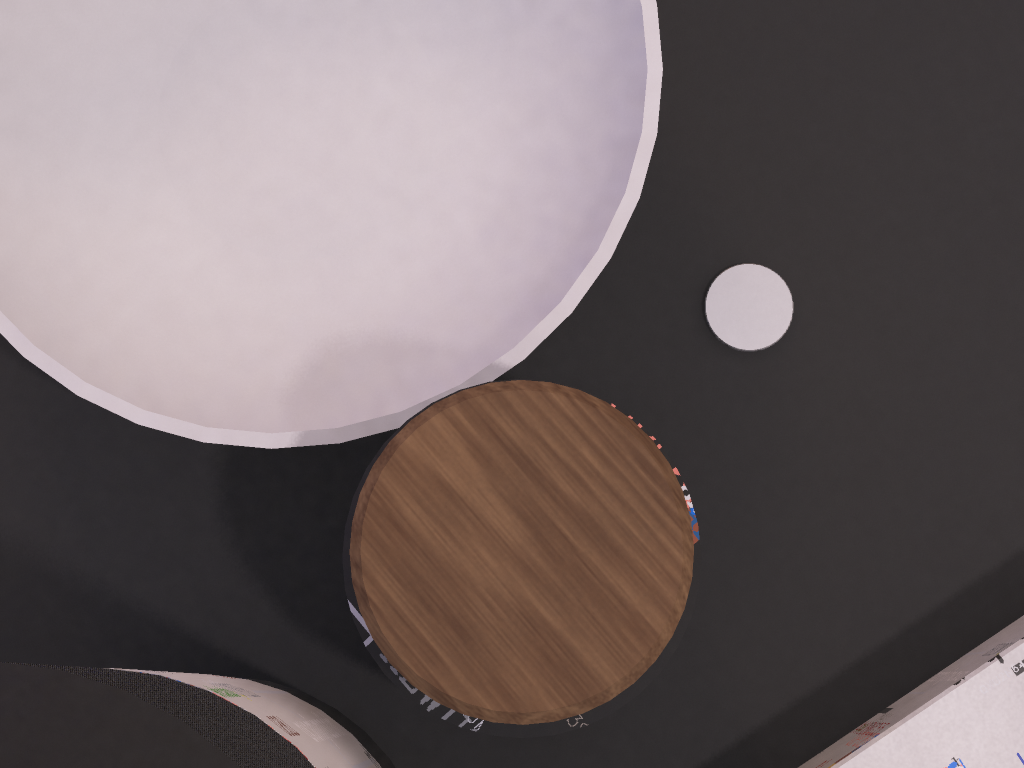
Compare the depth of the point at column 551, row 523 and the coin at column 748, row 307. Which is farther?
The coin at column 748, row 307 is the farther one.
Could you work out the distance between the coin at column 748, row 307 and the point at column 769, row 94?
About 1.9 inches.
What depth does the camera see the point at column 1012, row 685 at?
The depth is 18.2 inches.
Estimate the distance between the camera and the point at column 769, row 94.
20.5 inches.
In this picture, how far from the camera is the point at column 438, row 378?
Roughly 18.8 inches from the viewpoint.
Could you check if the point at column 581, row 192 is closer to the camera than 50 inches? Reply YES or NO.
YES
